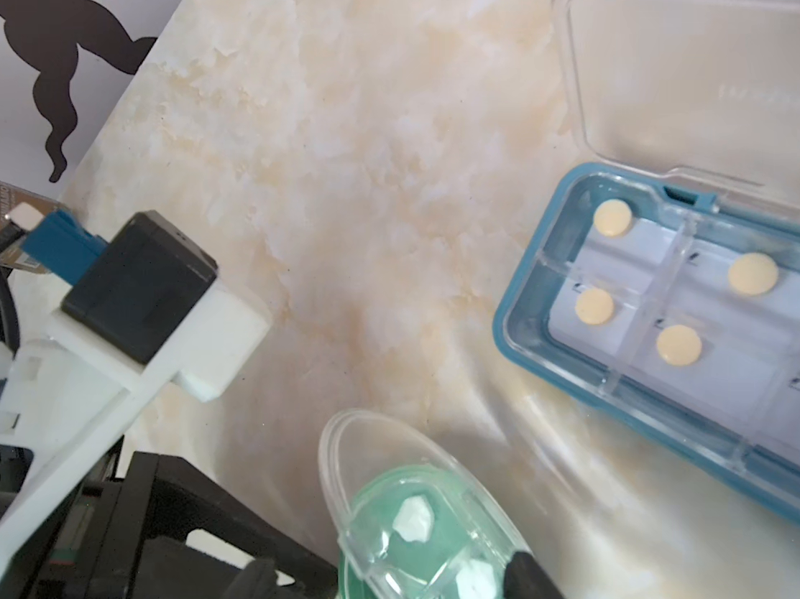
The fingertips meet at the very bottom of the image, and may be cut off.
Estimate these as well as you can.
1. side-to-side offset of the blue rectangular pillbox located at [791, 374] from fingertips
10.6 cm to the right.
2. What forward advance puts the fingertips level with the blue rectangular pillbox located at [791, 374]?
4.7 cm.
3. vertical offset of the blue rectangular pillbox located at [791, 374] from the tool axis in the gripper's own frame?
1.7 cm up.
